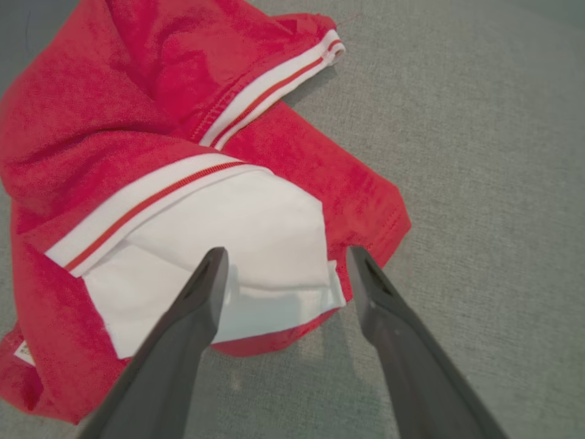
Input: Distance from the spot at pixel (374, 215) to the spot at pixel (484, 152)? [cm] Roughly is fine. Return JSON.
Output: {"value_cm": 9}
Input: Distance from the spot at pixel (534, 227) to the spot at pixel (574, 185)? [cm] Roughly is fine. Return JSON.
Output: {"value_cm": 5}
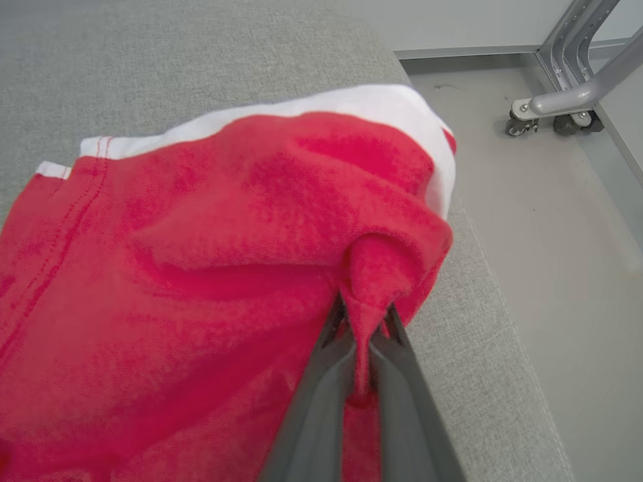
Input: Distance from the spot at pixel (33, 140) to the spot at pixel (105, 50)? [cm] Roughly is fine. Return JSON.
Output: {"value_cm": 8}
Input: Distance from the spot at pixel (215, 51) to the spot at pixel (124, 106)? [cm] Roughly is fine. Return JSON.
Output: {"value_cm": 7}
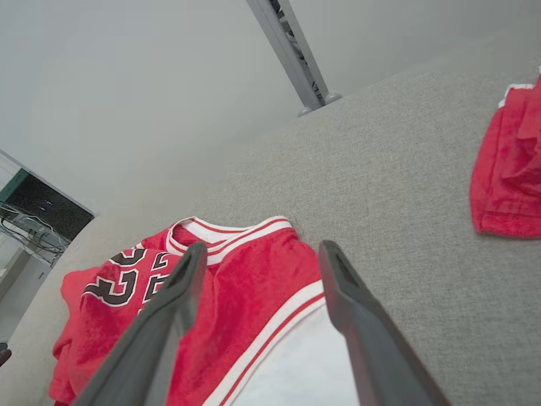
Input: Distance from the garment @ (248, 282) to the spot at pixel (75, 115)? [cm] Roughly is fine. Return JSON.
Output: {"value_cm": 83}
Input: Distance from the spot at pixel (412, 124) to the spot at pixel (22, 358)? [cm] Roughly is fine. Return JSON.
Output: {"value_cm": 61}
